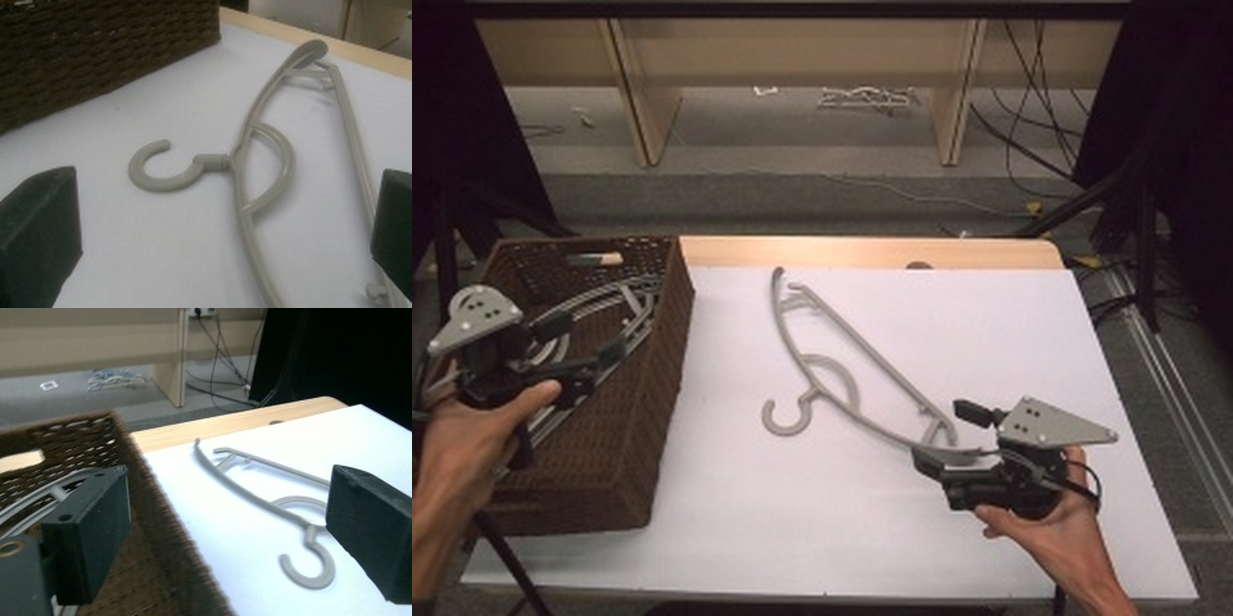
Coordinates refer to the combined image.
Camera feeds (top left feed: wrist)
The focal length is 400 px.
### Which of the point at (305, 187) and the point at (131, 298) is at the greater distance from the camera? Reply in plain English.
The point at (305, 187), I'd say.

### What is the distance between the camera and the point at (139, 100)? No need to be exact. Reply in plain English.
Around 0.42 m.

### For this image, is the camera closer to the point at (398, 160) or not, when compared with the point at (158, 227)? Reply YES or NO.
NO

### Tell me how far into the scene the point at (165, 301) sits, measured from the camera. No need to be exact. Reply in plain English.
Somewhere near 0.23 m.

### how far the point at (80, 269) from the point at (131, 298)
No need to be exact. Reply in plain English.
0.04 m or so.

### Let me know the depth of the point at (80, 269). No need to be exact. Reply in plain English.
Its depth is about 0.25 m.

